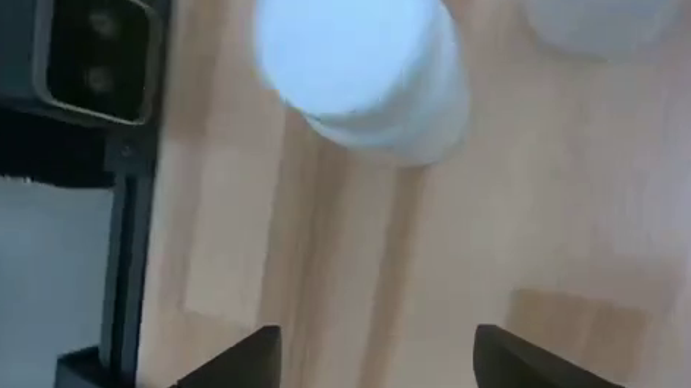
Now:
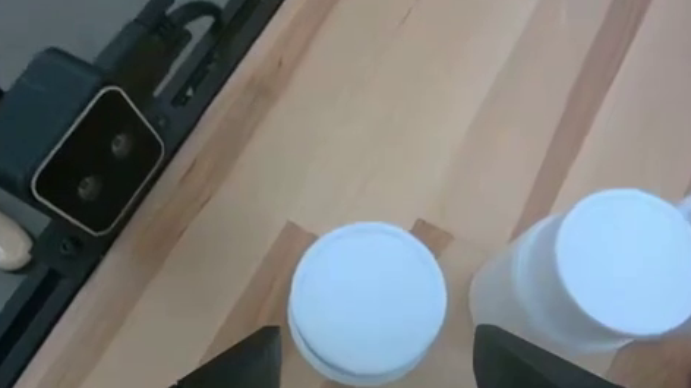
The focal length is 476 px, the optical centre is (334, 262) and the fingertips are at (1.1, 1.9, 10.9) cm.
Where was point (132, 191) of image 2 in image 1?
[142, 69]
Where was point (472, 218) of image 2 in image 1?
out of view
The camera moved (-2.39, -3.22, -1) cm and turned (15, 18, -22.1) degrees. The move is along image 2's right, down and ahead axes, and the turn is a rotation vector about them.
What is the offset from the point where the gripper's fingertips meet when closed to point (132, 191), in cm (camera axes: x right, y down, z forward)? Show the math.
Match in image 1: (142, 69)
Lens distortion: small
Without the rotation = (142, 69) rotated by (-15, -18, 22.1) degrees = (46, 92)
Disparity in y = 92 - 191 = -99 px
Pixels from centre = 92 - 262 = -170 px
Depth = (focal length * move down - pixels from centre * move ahead) / disparity = (476 * (-3.22) - (-170) * (-1)) / (-99) = (-1532.72 - 170) / (-99) = -1702.72 / (-99) = 17.2 cm
Right of the camera = (x - centre x) * depth / focal length = (132 - 334) * 17.2 / 476 = -7.3 cm
Down from the camera = (y - centre y) * depth / focal length = (191 - 262) * 17.2 / 476 = -2.6 cm
Offset = (right, down, depth) - fingertips = (-7.3, -2.6, 17.2) - (1.1, 1.9, 10.9) = (-8.4, -4.5, 6.3) cm
Would the fingertips close on that exact spot? no
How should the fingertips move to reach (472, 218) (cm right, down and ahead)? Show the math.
Match in image 1: out of view, so can't triangulate
Depth ≈ 18.6 cm
Right of the camera = (x - centre x) * depth / focal length = (472 - 334) * 18.6 / 476 = 5.4 cm
Down from the camera = (y - centre y) * depth / focal length = (218 - 262) * 18.6 / 476 = -1.7 cm
Offset = (right, down, depth) - fingertips = (5.4, -1.7, 18.6) - (1.1, 1.9, 10.9) = (4.3, -3.6, 7.7) cm
Would the fingertips close on that exact spot? no
